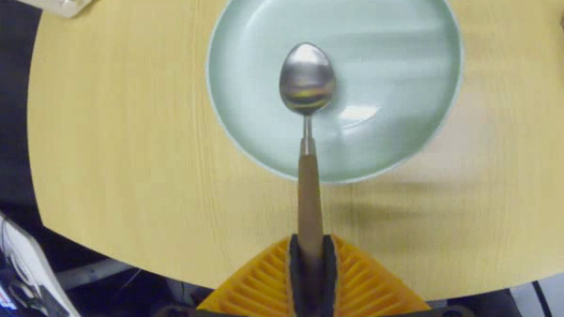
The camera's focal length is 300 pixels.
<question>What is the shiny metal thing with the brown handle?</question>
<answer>It is a spoon.</answer>
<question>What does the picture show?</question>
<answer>A gripper with orange fingers holds a spoon over a pale green plate on a light wooden table.</answer>
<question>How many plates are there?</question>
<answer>One plate</answer>
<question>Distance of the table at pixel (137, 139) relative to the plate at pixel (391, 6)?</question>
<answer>Straight line: 11.7 inches.</answer>
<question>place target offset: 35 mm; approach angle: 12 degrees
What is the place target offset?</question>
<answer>The place target offset is 35 mm.</answer>
